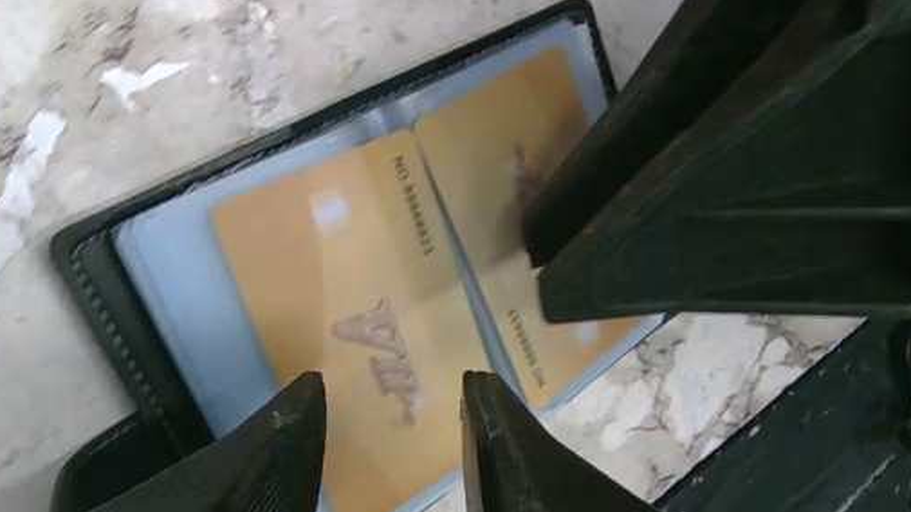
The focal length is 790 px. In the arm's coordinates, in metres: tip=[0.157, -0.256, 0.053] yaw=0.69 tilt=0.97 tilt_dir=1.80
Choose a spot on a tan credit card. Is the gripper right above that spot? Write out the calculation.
Tan credit card: pixel (336, 240)
Spot straight below the gripper: (295, 361)
Offset right in the picture ≈ 0.007 m
Offset up in the picture ≈ 0.028 m
Picture right, in the arm's axes = (cos(yaw), sin(yaw)) = (cos(0.69), sin(0.69)) = (0.771, 0.637)
Picture up, in the arm's axes = (-sin(yaw), cos(yaw)) = (-0.637, 0.771)
Move = offset right × picture right + offset up × picture up = 0.007 × (0.771, 0.637) + 0.028 × (-0.637, 0.771) = (-0.012, 0.026) m
New position = tip + move = (0.157, -0.256) + (-0.012, 0.026) = (0.145, -0.230) m
Distance to move = √((-0.012)² + 0.026²) = 0.029 m
Lined up (within 0.02 m)? 0.029 ≥ 0.02, so no
